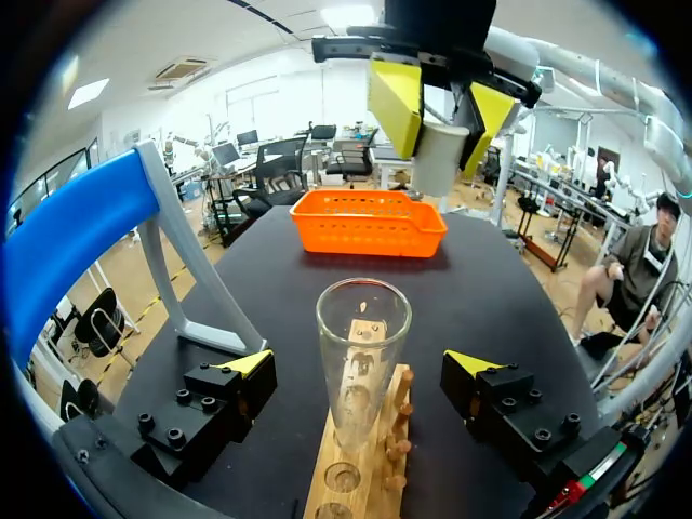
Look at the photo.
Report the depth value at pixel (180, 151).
304.3 cm
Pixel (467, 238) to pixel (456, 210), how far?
205.2 cm
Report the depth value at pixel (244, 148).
445.5 cm
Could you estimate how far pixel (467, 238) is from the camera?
51.4 cm
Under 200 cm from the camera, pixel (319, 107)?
no
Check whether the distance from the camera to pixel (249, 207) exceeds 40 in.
yes
